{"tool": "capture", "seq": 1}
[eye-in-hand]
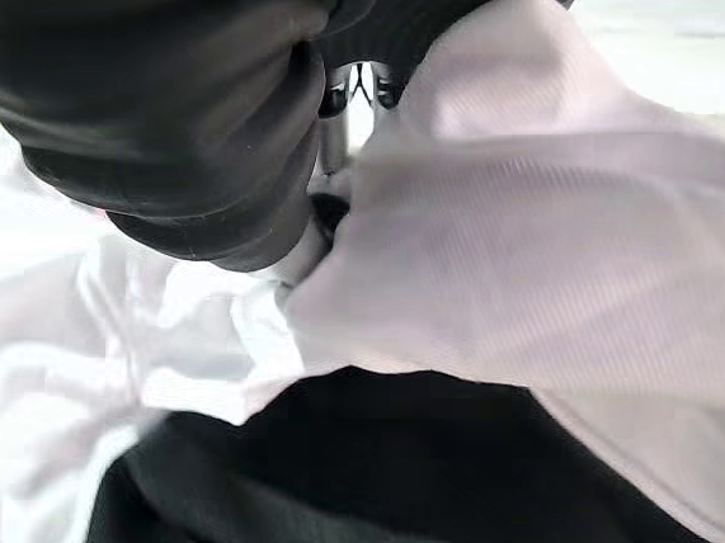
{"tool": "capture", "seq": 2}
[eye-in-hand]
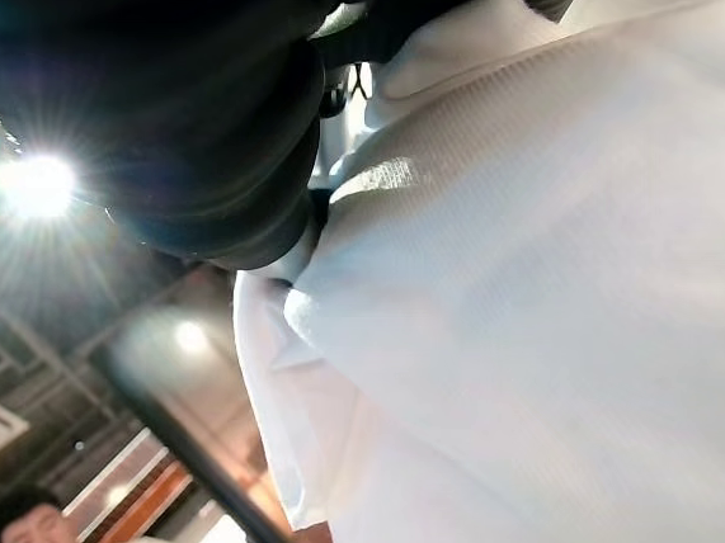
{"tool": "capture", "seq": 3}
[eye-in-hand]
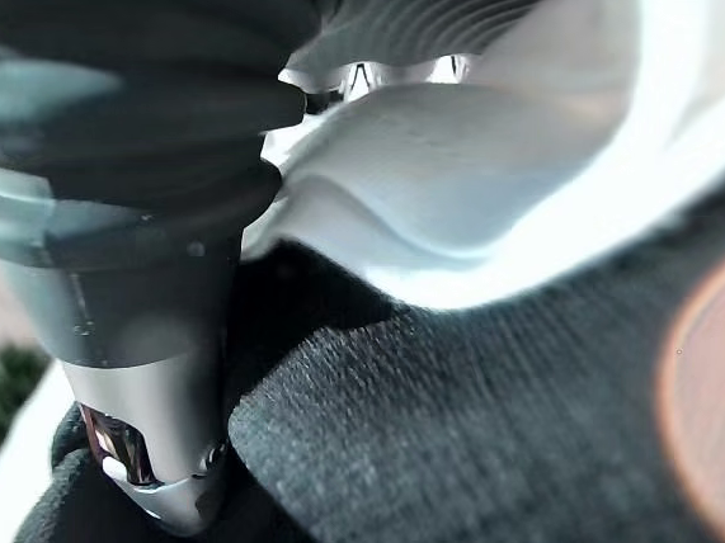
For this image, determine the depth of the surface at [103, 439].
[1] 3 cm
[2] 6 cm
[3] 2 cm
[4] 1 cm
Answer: 2
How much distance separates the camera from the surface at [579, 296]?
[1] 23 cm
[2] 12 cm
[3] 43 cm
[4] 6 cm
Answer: 4
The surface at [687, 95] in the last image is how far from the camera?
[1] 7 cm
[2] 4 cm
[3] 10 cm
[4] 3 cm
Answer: 1
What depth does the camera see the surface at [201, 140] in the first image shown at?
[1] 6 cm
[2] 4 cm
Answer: 1
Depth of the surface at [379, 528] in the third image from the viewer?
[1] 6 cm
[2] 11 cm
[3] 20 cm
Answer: 1
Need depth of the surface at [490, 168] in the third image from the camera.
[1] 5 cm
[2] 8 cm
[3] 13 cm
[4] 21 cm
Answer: 2
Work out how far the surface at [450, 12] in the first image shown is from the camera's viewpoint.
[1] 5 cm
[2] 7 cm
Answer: 2
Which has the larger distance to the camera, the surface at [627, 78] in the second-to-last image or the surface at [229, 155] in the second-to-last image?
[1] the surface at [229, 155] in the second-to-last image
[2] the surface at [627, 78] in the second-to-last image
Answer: 2
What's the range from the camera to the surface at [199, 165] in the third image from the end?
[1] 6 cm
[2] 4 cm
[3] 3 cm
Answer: 1
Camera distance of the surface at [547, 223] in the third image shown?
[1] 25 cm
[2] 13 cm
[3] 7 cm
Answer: 3
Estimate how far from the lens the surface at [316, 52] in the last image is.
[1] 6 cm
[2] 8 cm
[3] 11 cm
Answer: 2
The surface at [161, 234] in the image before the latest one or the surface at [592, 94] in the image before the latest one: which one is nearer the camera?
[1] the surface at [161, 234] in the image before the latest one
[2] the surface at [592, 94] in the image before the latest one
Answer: 1
